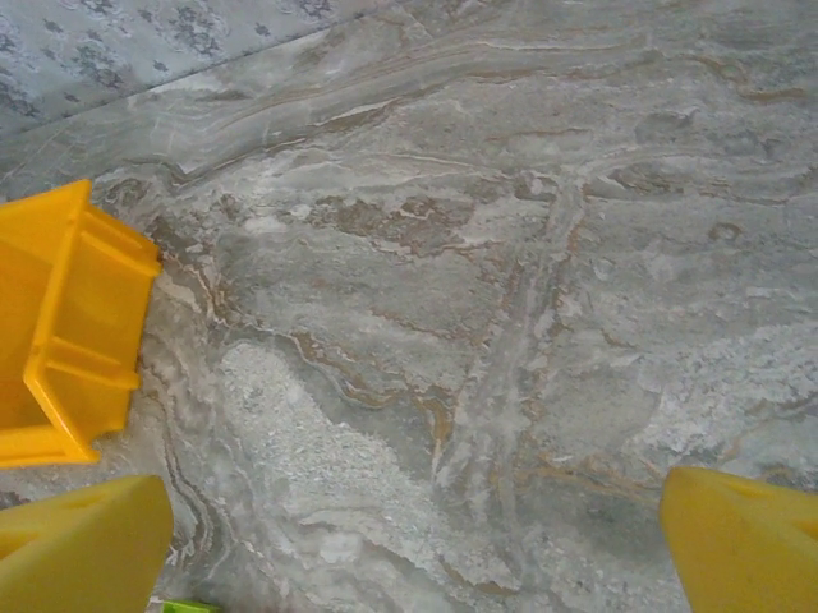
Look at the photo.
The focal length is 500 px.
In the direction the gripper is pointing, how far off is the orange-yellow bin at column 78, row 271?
22.5cm in the pointing direction.
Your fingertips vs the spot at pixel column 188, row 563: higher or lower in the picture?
The fingertips are higher in the picture.
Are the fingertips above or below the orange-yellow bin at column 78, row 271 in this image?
In the image, the fingertips are below the orange-yellow bin at column 78, row 271.
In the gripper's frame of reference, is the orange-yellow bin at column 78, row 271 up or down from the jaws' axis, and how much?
It's 4.1cm down.
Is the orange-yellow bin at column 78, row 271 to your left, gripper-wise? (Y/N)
Y.
